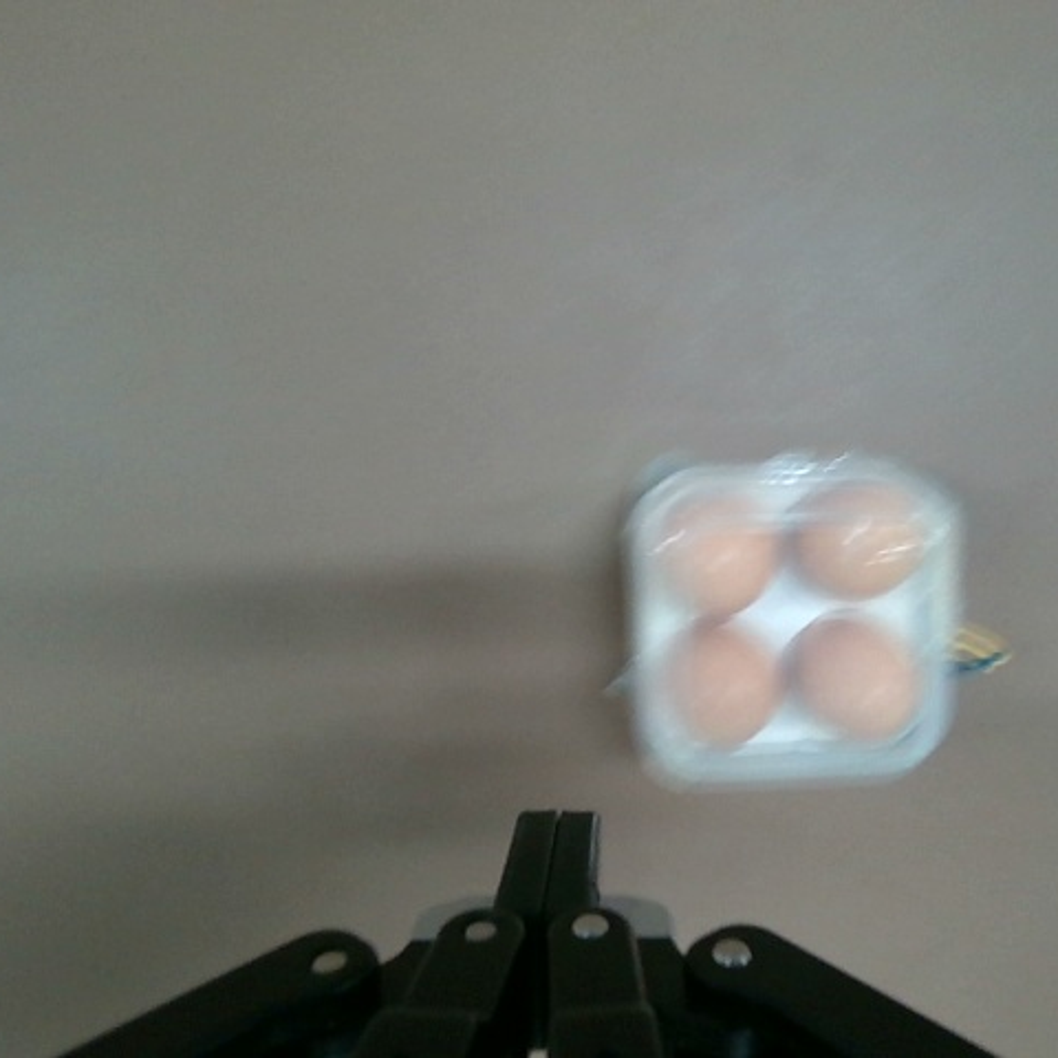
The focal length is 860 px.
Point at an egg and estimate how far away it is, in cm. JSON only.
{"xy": [858, 682], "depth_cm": 27.8}
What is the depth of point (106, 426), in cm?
30.7
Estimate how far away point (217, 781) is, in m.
0.322
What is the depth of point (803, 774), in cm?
32.7
